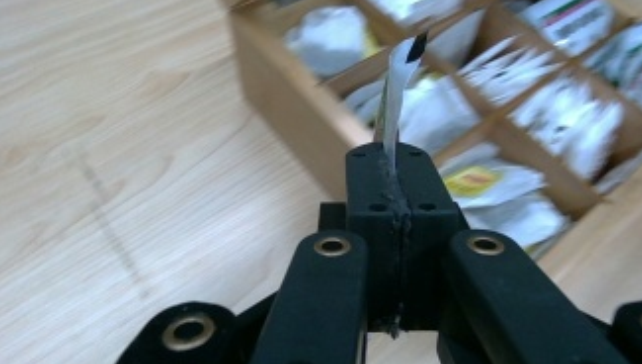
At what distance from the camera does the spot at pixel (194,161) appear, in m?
Depth: 0.290 m.
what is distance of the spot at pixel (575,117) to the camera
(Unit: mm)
228 mm or so.
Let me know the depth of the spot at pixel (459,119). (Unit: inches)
The spot at pixel (459,119) sits about 9.1 in away.
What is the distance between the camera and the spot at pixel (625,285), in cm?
That's 24.8 cm.
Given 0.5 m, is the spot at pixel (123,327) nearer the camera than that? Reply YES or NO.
YES.
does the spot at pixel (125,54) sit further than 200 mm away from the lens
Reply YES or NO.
YES.
